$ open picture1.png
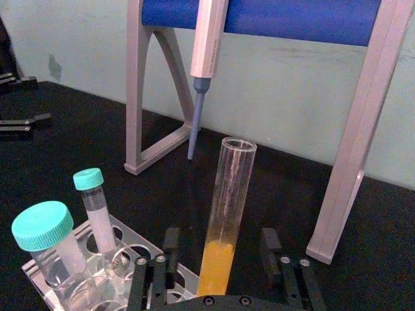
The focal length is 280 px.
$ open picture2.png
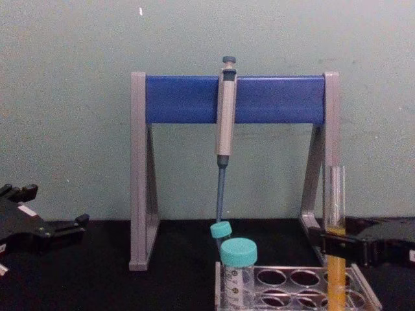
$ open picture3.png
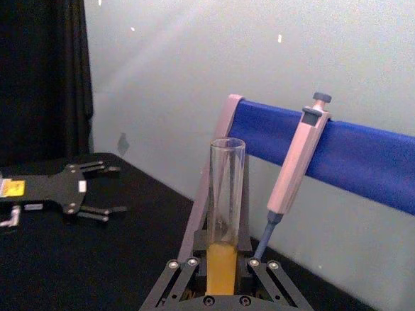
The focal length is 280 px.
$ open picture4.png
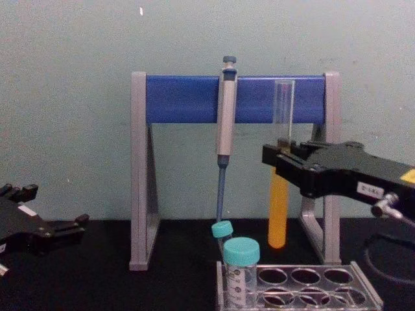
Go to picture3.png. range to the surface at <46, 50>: 90.3 cm
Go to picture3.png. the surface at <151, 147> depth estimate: 76.0 cm
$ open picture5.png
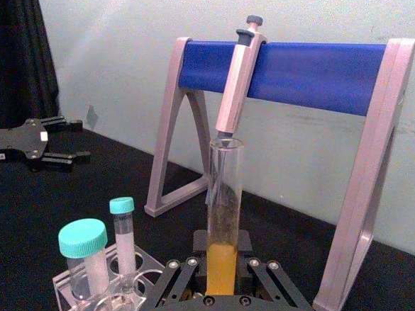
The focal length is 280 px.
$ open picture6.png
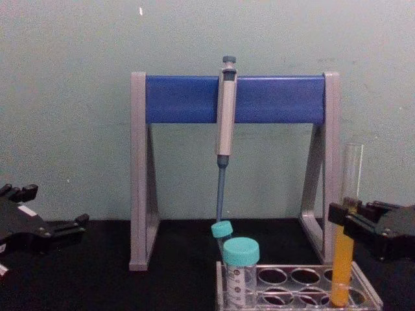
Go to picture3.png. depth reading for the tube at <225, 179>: 12.5 cm
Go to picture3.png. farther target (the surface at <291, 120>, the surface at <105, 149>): the surface at <105, 149>
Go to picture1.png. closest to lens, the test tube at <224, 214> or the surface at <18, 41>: the test tube at <224, 214>
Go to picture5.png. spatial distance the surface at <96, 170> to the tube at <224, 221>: 54.6 cm
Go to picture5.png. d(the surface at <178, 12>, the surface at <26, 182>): 45.3 cm
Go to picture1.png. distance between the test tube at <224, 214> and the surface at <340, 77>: 29.9 cm
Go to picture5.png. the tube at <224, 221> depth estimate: 13.2 cm
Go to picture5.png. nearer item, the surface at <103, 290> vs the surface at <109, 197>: the surface at <103, 290>
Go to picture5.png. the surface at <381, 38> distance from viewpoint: 34.2 cm
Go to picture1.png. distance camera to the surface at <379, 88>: 21.6 cm
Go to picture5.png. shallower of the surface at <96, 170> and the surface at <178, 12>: the surface at <178, 12>
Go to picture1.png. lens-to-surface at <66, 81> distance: 76.8 cm
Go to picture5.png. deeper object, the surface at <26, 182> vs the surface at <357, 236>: the surface at <26, 182>
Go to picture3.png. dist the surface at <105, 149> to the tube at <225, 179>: 89.9 cm
